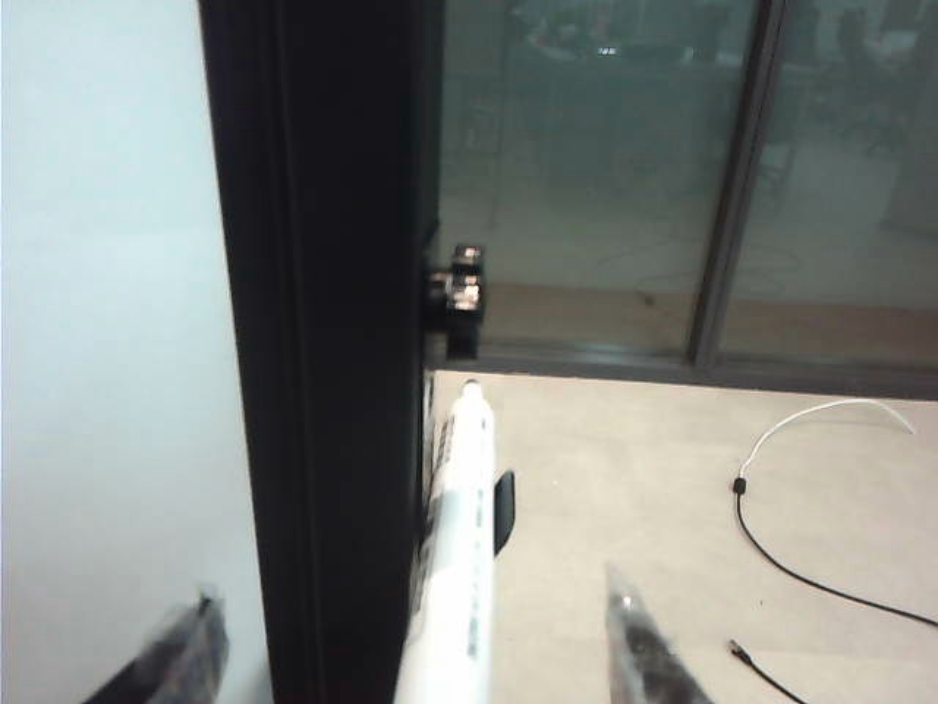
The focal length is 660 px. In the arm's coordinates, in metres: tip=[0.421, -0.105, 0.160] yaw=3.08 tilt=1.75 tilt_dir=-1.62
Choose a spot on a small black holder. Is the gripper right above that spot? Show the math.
Small black holder: pixel (501, 511)
Going straight down, the gripper lands at: (412, 684)
Offset right in the image ≈ 0.015 m
Offset up in the image ≈ 0.051 m
Image right, in the arm's axes = (cos(yaw), sin(yaw)) = (cos(3.08), sin(3.08)) = (-0.998, 0.062)
Image up, in the arm's axes = (-sin(yaw), cos(yaw)) = (-0.062, -0.998)
Move = offset right × image right + offset up × image up = 0.015 × (-0.998, 0.062) + 0.051 × (-0.062, -0.998) = (-0.018, -0.050) m
Goal = tip + move = (0.421, -0.105) + (-0.018, -0.050) = (0.403, -0.155) m
Distance to move = √((-0.018)² + (-0.050)²) = 0.053 m
Lined up (within 0.02 m)? 0.053 ≥ 0.02, so no
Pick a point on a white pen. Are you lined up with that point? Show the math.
White pen: pixel (462, 574)
Going straight down, the gripper lands at: (412, 684)
Offset right in the image ≈ 0.007 m
Offset up in the image ≈ 0.024 m
Image right, in the arm's axes = (cos(yaw), sin(yaw)) = (cos(3.08), sin(3.08)) = (-0.998, 0.062)
Image up, in the arm's axes = (-sin(yaw), cos(yaw)) = (-0.062, -0.998)
Move = offset right × image right + offset up × image up = 0.007 × (-0.998, 0.062) + 0.024 × (-0.062, -0.998) = (-0.008, -0.024) m
Goal = tip + move = (0.421, -0.105) + (-0.008, -0.024) = (0.413, -0.129) m
Distance to move = √((-0.008)² + (-0.024)²) = 0.025 m
Lined up (within 0.02 m)? 0.025 ≥ 0.02, so no
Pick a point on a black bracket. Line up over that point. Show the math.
Black bracket: pixel (462, 301)
Going straight down, the gripper lands at: (412, 684)
Offset right in the image ≈ 0.003 m
Offset up in the image ≈ 0.040 m
Image right, in the arm's axes = (cos(yaw), sin(yaw)) = (cos(3.08), sin(3.08)) = (-0.998, 0.062)
Image up, in the arm's axes = (-sin(yaw), cos(yaw)) = (-0.062, -0.998)
Move = offset right × image right + offset up × image up = 0.003 × (-0.998, 0.062) + 0.040 × (-0.062, -0.998) = (-0.005, -0.040) m
Goal = tip + move = (0.421, -0.105) + (-0.005, -0.040) = (0.416, -0.145) m
Distance to move = √((-0.005)² + (-0.040)²) = 0.040 m
Already lined up (within 0.02 m)? 0.040 ≥ 0.02, so no
